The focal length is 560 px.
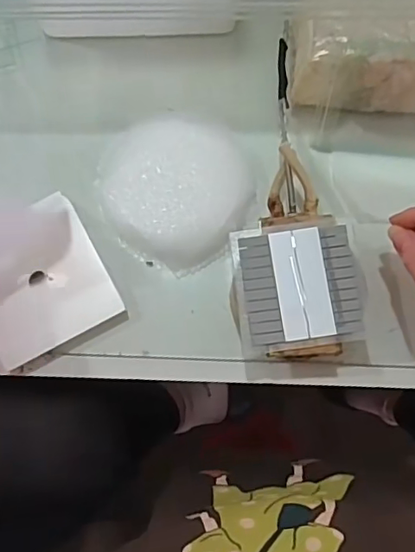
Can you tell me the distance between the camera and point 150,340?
428 millimetres

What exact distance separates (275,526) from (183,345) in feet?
0.507

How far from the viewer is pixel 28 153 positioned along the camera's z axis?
0.458 metres

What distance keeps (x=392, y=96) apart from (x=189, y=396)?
1.483 feet

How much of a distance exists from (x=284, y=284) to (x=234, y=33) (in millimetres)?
227

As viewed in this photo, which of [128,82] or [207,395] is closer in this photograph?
[128,82]

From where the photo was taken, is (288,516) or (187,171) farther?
(187,171)

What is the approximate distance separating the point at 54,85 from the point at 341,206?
26.3cm

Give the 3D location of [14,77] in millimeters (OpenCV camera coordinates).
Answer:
(-167, -172, 477)

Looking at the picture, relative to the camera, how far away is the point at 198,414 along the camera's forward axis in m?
0.737

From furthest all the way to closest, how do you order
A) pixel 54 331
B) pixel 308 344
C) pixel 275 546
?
1. pixel 54 331
2. pixel 308 344
3. pixel 275 546

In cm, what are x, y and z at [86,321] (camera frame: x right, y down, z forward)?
(-9.2, 3.5, 42.2)

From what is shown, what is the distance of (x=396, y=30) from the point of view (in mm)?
403

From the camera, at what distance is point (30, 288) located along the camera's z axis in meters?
0.420

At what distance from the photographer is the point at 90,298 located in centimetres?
42.2

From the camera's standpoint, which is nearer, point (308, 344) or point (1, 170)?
point (308, 344)

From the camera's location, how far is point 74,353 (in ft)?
1.404

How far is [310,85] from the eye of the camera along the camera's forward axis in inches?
16.73

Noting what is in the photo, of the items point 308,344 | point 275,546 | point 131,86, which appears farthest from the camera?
point 131,86

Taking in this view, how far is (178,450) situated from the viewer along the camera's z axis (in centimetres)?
79.0

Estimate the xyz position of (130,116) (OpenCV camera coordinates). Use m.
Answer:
(-0.065, -0.135, 0.467)

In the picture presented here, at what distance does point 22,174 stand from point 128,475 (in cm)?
31.0

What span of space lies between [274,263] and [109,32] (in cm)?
24.9
